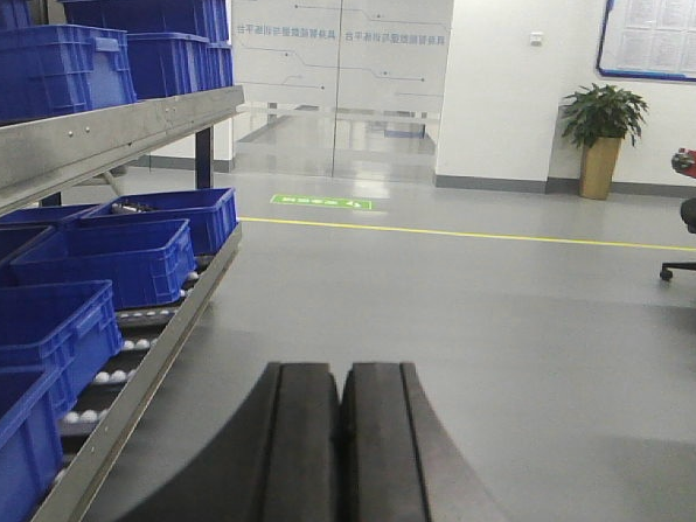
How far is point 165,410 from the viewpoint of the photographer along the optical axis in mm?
1745

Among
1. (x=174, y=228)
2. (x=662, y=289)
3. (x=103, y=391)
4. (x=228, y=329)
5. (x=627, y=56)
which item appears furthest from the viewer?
(x=627, y=56)

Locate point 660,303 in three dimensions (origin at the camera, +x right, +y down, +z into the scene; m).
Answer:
(1.509, 0.201, 2.851)

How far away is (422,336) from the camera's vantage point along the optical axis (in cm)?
233.2

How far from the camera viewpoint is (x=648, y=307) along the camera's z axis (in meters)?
2.77

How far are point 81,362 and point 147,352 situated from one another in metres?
0.22

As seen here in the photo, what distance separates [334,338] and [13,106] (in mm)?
1494

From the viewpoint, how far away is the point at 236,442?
9.4 cm

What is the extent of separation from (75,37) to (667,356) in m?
2.31

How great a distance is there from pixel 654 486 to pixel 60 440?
4.810ft

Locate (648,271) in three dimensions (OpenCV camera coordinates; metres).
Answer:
(1.686, 0.056, 3.297)

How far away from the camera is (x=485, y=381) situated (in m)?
2.03

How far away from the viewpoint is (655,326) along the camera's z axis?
258.3 centimetres

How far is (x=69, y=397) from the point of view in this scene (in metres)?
1.13

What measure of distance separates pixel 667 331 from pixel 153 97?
7.478 ft

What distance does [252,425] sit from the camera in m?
0.10

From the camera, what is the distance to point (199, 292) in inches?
68.02

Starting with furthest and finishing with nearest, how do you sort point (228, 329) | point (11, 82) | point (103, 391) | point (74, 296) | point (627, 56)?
1. point (627, 56)
2. point (228, 329)
3. point (74, 296)
4. point (103, 391)
5. point (11, 82)

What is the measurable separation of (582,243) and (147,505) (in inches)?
156.55

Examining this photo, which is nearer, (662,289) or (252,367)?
(252,367)

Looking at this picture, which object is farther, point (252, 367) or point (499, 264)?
point (499, 264)

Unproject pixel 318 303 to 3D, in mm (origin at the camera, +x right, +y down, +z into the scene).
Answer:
(-132, 188, 2573)

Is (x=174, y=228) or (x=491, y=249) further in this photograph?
(x=491, y=249)
